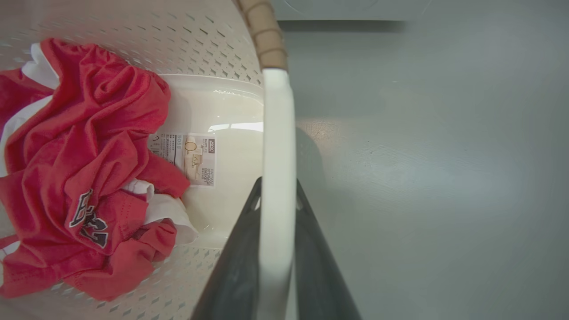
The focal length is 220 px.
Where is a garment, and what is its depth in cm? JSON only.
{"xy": [85, 169], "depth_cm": 16.1}
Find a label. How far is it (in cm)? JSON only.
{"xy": [191, 158], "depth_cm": 24.0}
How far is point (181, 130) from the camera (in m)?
0.236
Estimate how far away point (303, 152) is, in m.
0.219
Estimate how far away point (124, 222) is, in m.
0.177
